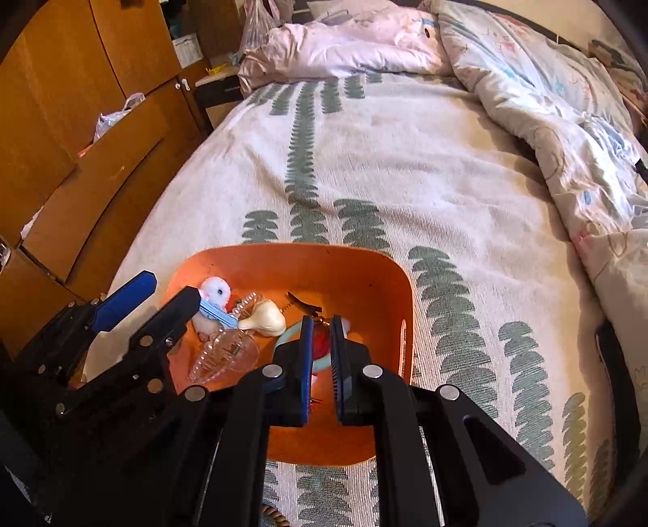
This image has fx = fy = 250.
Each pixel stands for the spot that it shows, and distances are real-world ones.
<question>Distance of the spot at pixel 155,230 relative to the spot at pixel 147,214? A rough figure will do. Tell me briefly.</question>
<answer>Looks like 77 cm.</answer>
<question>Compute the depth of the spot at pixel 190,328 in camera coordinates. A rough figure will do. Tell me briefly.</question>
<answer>About 22 cm from the camera.</answer>
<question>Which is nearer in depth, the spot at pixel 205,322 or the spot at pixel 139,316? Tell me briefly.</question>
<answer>The spot at pixel 205,322, it seems.</answer>
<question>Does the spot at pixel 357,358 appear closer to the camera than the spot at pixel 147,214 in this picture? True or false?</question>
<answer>true</answer>
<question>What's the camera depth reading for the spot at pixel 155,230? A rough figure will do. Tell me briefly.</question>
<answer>Somewhere near 34 cm.</answer>
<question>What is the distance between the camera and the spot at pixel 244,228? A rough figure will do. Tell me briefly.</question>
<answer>Estimated at 31 cm.</answer>
